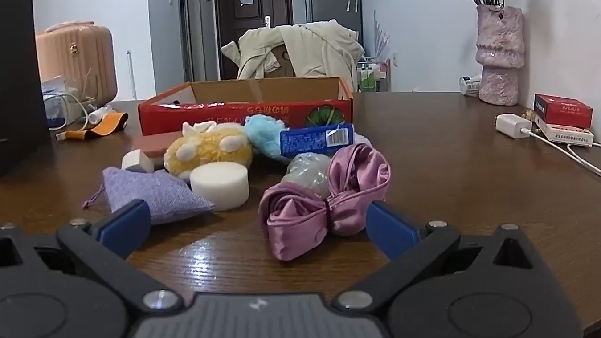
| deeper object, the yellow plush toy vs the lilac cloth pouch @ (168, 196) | The yellow plush toy |
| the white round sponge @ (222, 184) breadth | 0.057 meters |
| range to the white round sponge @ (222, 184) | 0.318 meters |
